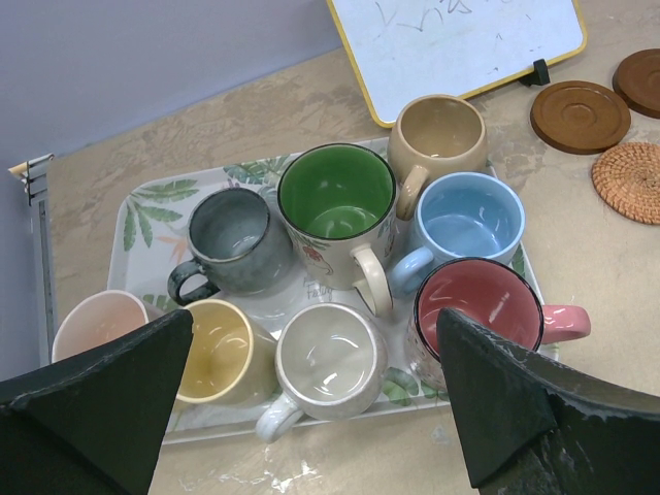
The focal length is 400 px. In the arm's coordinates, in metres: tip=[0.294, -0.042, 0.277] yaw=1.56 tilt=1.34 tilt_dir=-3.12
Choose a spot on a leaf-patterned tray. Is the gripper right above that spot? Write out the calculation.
Leaf-patterned tray: pixel (145, 201)
Where the gripper would land: (353, 394)
Error right in the image ≈ -0.264 m
Error up in the image ≈ 0.250 m
Image right, in the arm's axes = (cos(yaw), sin(yaw)) = (cos(1.56), sin(1.56)) = (0.011, 1.000)
Image up, in the arm's axes = (-sin(yaw), cos(yaw)) = (-1.000, 0.011)
Move = error right · image right + error up · image up = -0.264 · (0.011, 1.000) + 0.250 · (-1.000, 0.011) = (-0.253, -0.261) m
Goal = tip + move = (0.294, -0.042) + (-0.253, -0.261) = (0.041, -0.303) m
Distance to move = √((-0.253)² + (-0.261)²) = 0.363 m
Lined up (within 0.02 m)? 0.363 ≥ 0.02, so no
